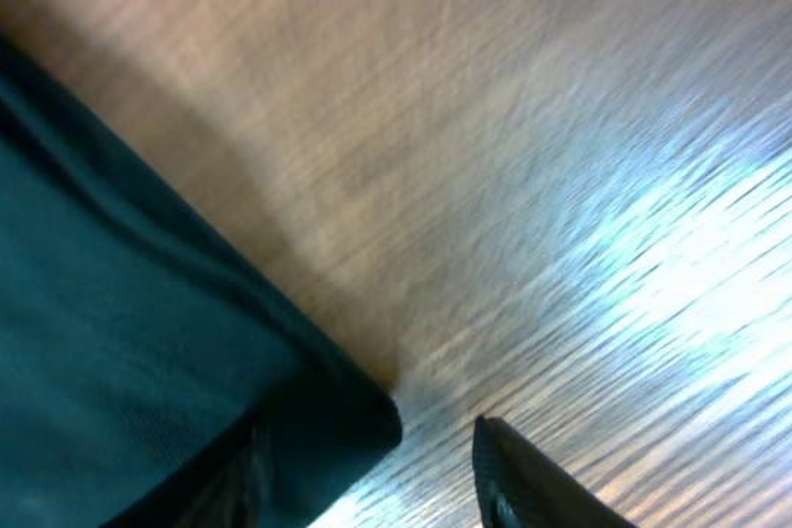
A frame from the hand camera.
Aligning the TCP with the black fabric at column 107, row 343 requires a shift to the left.
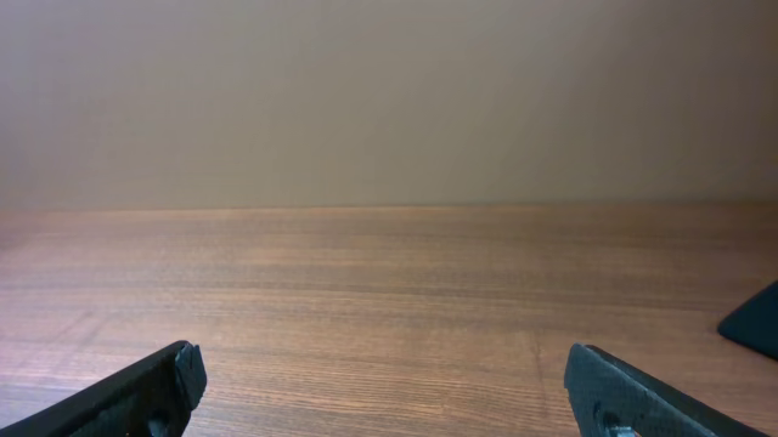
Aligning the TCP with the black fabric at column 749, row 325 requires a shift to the right.
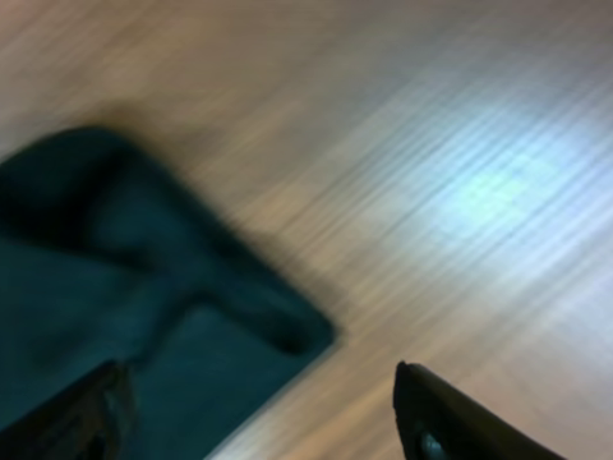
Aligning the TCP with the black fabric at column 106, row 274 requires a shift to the left.
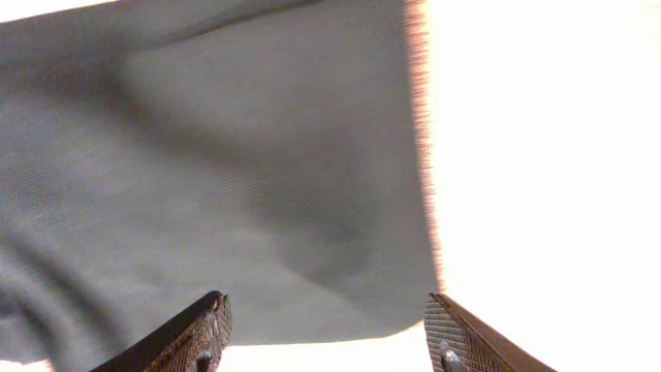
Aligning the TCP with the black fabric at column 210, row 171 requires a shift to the left.
